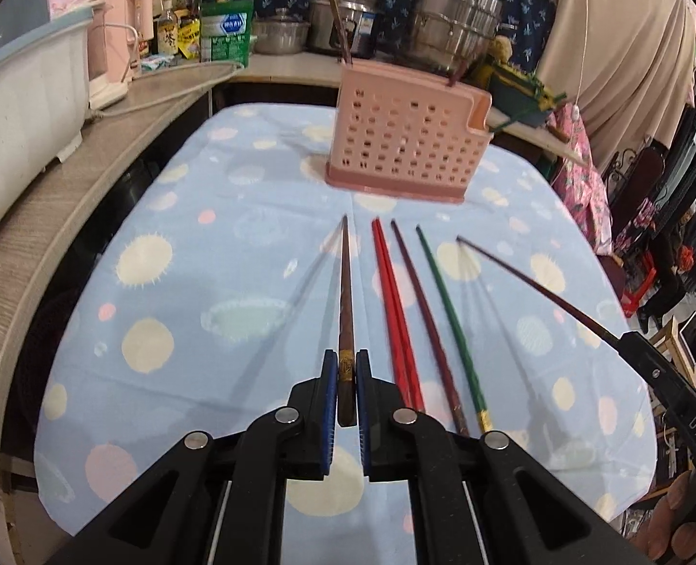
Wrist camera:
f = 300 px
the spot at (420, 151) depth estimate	0.300 meters
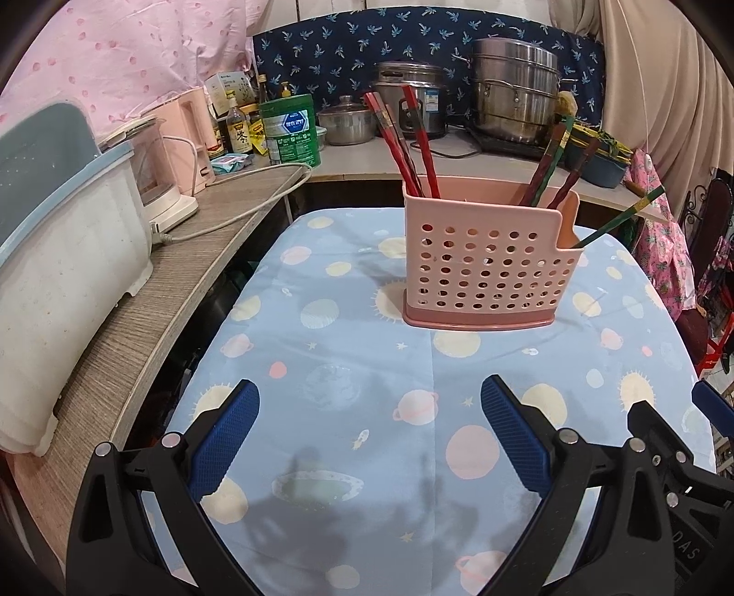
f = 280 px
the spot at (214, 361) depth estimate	0.283 meters
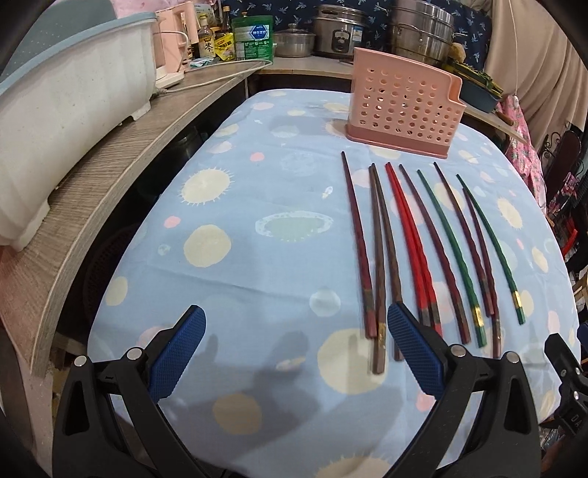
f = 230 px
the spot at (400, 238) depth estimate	0.208 meters
